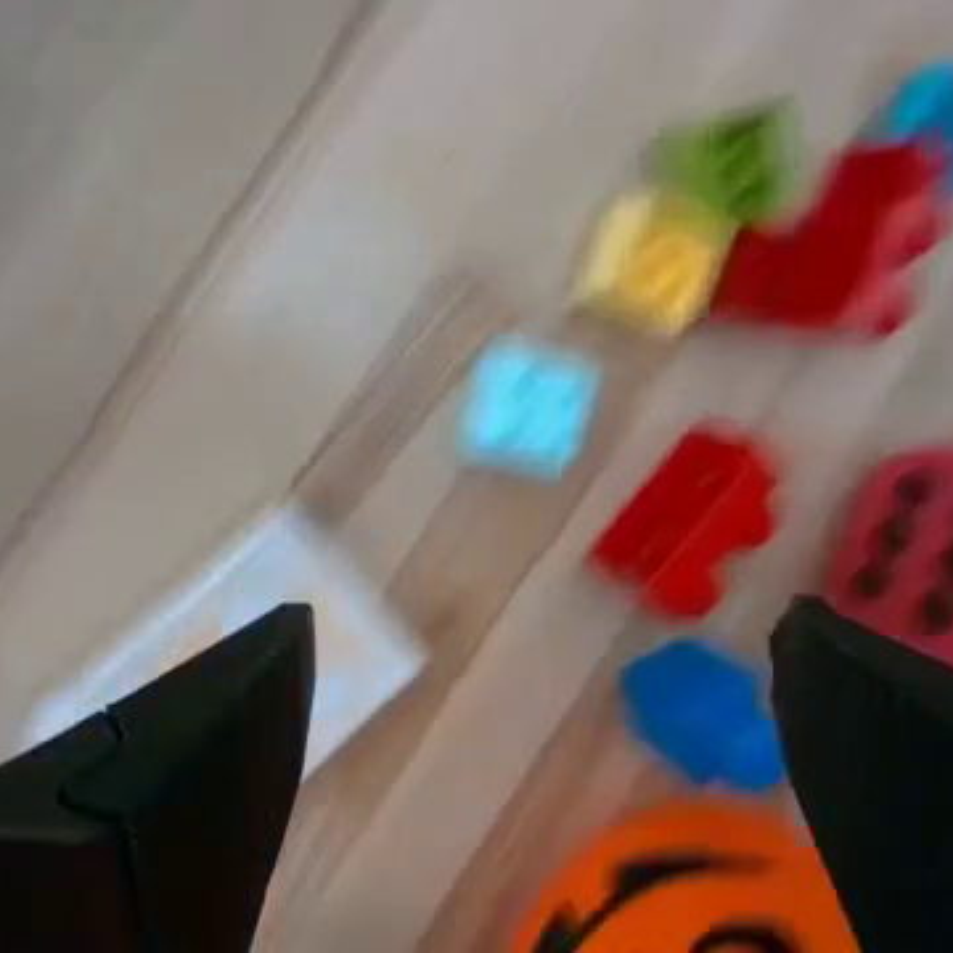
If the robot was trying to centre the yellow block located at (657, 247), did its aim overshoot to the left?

Yes

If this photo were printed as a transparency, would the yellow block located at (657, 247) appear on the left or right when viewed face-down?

Left

